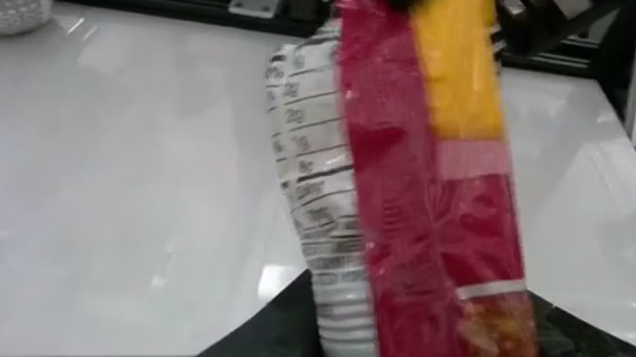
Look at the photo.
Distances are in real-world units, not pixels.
Judging from the image, how far is the point at x=185, y=114 from the point at x=68, y=49?

15.6 cm

Which of the point at x=457, y=264 and the point at x=245, y=70 is the camera farther from?

the point at x=245, y=70

Determine whether the point at x=231, y=289 or the point at x=185, y=114 is closer to the camera.

the point at x=231, y=289

